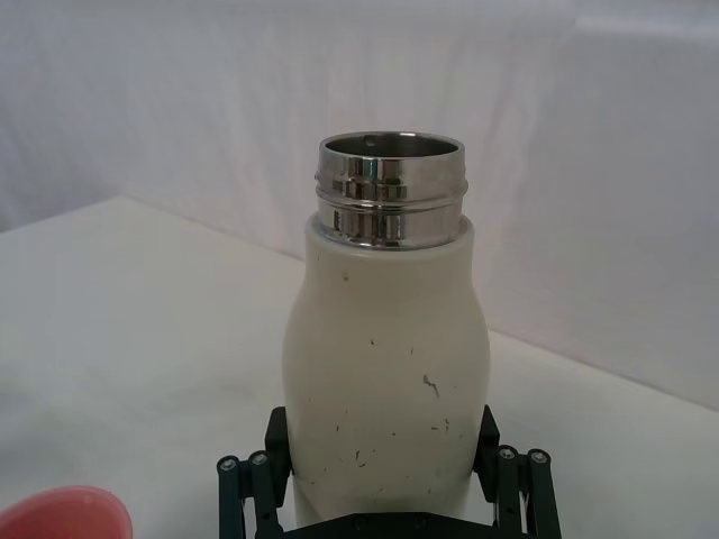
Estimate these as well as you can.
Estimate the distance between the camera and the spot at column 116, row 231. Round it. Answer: around 62 cm
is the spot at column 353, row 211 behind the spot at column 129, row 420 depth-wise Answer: no
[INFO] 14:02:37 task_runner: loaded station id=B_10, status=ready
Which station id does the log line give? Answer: The log line gives the station id B_10.
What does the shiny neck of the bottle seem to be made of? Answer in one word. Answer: Metal
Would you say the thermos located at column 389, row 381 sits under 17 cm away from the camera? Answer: yes
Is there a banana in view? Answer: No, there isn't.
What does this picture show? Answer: A black gripper holds an open cream-coloured bottle with a shiny metal neck above a white surface, with part of a pinkish-red object at the lower left.
